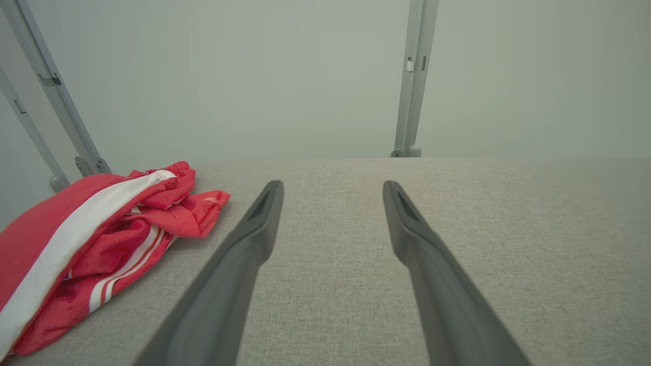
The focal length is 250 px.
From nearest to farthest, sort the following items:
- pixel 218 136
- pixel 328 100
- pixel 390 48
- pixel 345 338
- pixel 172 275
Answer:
1. pixel 345 338
2. pixel 172 275
3. pixel 390 48
4. pixel 328 100
5. pixel 218 136

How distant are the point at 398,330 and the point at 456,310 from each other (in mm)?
177

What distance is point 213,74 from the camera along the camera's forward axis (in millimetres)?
674

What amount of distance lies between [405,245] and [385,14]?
666 millimetres

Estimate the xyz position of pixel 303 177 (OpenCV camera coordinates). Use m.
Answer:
(-0.035, 0.004, 0.404)

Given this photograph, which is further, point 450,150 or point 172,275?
point 450,150

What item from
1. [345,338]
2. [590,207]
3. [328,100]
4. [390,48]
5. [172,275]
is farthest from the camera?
[328,100]

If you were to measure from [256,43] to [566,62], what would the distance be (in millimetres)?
827

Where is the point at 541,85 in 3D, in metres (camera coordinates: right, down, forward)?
(0.603, -0.252, 0.675)

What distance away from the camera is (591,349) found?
0.178m

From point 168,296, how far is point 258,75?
58.6 cm

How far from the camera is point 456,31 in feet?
2.028

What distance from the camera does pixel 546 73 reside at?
65.8cm

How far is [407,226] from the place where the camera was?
3.18 inches

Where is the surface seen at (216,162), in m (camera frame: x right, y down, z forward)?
(-0.209, -0.024, 0.478)

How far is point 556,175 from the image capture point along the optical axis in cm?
38.9

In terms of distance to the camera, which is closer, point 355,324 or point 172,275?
point 355,324

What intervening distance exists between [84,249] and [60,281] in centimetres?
3.1

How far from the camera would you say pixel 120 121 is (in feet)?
2.453

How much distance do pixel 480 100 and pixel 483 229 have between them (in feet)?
1.855

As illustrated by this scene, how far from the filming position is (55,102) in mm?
688

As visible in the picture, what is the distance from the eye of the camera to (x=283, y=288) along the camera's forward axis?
236mm

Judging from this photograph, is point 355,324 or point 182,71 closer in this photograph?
point 355,324
